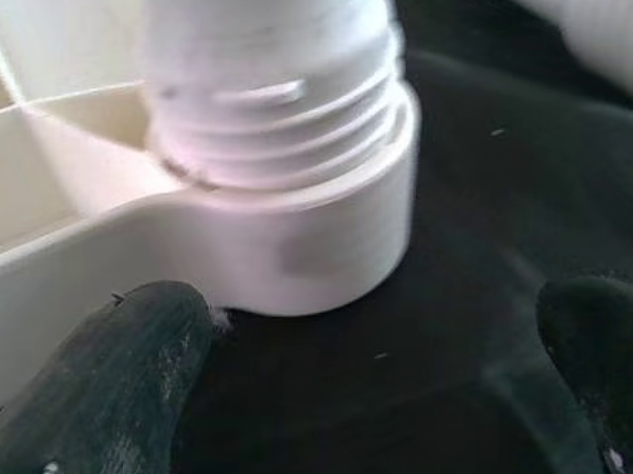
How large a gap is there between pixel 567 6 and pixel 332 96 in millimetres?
107

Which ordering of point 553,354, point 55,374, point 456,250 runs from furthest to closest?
point 456,250
point 553,354
point 55,374

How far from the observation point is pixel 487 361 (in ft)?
0.386

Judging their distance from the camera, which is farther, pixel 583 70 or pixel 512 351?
pixel 583 70

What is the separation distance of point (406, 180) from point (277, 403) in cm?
5.2

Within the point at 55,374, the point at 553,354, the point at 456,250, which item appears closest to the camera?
the point at 55,374

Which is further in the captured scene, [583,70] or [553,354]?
[583,70]

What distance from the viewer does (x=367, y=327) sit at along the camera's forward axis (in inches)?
4.93

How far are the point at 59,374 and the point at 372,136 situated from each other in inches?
2.42

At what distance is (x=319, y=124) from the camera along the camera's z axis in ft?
0.303

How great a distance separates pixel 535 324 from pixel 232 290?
6.5 cm

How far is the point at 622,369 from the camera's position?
7.4 cm

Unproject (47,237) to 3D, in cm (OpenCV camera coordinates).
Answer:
(-4.6, 0.0, 9.9)

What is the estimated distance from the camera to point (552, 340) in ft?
0.306

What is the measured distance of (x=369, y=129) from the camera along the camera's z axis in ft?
0.324

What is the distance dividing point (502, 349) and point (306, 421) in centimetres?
4.3

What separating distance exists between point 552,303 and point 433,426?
3.5 cm

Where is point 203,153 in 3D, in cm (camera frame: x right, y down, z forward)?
(-1.9, -1.4, 9.7)

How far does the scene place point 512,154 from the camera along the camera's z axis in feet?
0.512

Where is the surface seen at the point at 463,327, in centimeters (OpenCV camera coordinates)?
(3.2, 1.9, 12.3)

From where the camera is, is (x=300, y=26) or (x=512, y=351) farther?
(x=512, y=351)

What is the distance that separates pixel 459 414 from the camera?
0.111 meters

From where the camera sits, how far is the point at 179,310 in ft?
0.284
